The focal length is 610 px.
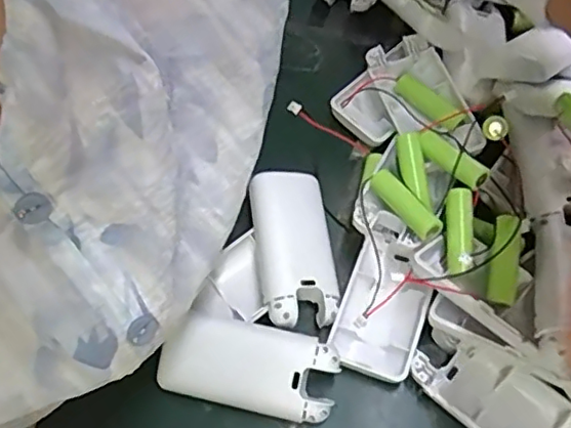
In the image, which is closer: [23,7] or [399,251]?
[23,7]

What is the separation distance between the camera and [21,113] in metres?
0.210

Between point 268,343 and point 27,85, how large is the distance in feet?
0.601

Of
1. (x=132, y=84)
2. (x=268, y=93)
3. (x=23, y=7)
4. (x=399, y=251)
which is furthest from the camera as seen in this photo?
(x=399, y=251)

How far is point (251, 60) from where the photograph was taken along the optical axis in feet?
0.847

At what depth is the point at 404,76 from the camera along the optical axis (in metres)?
0.399

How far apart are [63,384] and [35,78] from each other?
0.406 feet

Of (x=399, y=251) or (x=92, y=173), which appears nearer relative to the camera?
(x=92, y=173)

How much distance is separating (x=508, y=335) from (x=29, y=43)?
250 mm

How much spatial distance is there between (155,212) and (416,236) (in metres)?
0.159

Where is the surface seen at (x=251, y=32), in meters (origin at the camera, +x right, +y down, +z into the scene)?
(-0.014, -0.075, 0.251)

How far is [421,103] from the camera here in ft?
1.279

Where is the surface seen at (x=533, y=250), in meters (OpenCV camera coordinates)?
(0.139, 0.020, 0.347)

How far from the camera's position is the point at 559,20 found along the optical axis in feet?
0.923

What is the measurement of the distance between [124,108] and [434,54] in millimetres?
245

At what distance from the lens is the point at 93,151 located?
0.231 m

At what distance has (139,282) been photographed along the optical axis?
251 millimetres

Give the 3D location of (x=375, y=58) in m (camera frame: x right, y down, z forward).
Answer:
(0.060, -0.103, 0.406)

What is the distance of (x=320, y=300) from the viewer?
34.4 cm

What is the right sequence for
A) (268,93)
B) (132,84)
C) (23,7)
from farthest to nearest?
1. (268,93)
2. (132,84)
3. (23,7)

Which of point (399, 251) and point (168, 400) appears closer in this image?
point (168, 400)

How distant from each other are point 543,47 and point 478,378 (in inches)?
8.62

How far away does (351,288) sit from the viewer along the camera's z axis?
35.8 cm
